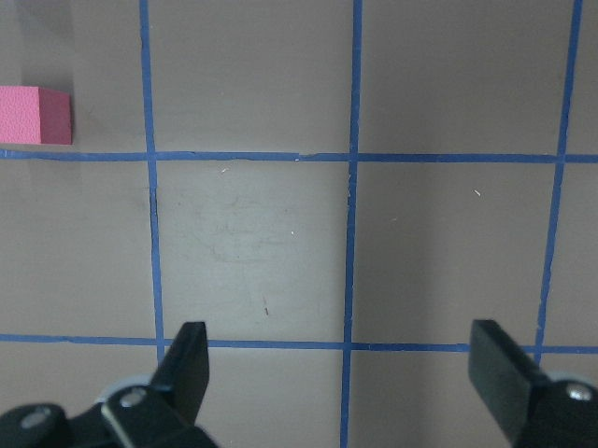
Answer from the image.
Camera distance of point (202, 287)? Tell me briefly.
Along the camera's viewing axis, point (202, 287) is 546 millimetres out.

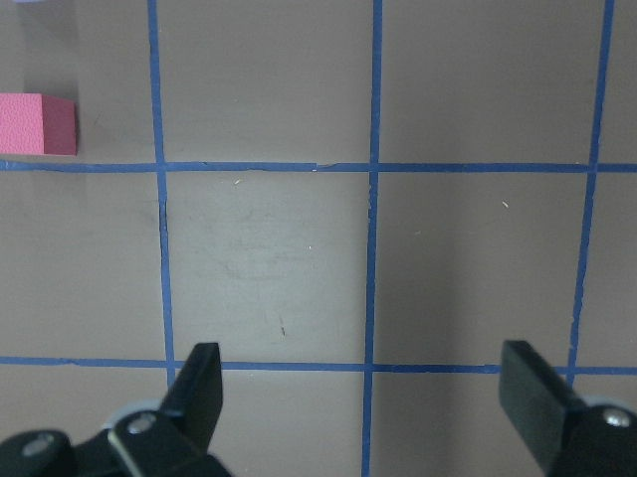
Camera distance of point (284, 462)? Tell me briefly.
Along the camera's viewing axis, point (284, 462) is 580 millimetres out.

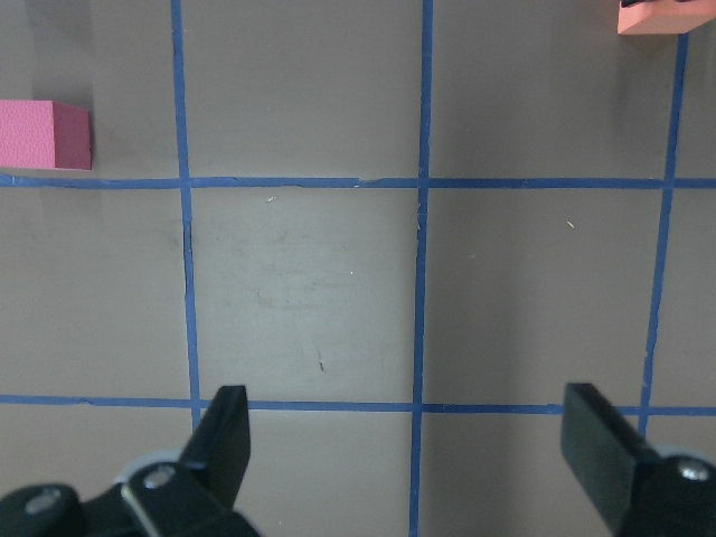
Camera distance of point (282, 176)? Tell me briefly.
Along the camera's viewing axis, point (282, 176) is 523 millimetres out.

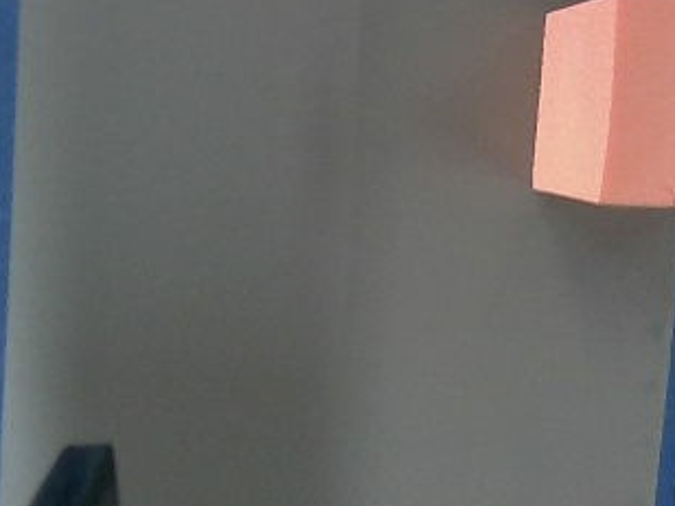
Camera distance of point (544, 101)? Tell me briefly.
Along the camera's viewing axis, point (544, 101) is 323 millimetres out.

